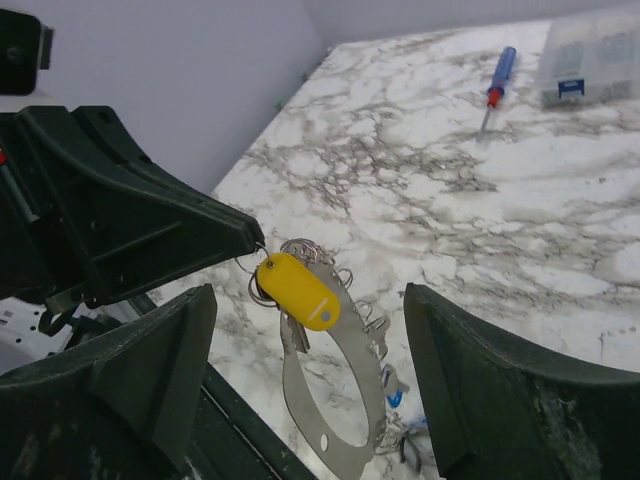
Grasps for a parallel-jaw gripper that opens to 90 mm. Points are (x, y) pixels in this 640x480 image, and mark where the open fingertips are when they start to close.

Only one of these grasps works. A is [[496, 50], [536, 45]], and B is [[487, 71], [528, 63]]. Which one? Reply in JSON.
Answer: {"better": "B", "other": "misses"}

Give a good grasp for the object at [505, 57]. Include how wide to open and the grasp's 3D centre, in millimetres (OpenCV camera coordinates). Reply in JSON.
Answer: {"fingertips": [[487, 83], [517, 79]], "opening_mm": 41, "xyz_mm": [262, -235, 567]}

